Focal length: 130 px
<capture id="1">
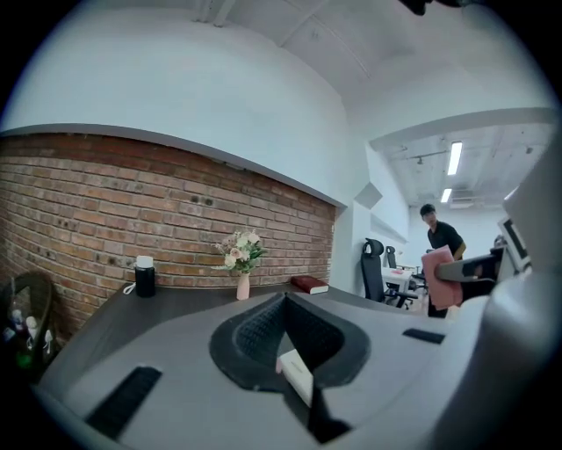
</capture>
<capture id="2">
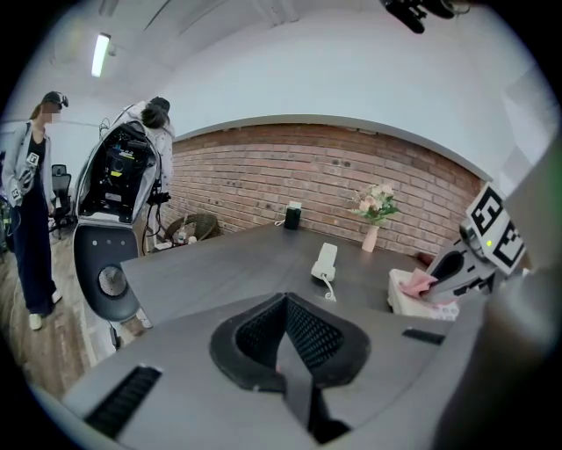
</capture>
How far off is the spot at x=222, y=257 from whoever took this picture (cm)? 30.4
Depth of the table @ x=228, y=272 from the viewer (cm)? 25.2
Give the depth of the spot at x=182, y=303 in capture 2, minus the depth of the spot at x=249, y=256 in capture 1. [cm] -38.8
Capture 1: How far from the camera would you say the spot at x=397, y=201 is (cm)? 258.0
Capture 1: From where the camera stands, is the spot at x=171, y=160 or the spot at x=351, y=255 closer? spot at x=171, y=160
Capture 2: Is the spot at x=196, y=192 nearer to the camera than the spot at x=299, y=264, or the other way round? spot at x=299, y=264
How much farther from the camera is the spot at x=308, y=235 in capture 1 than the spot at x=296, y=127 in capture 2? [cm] 25.2
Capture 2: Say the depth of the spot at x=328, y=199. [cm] 77.0
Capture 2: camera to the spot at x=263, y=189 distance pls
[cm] 90.9
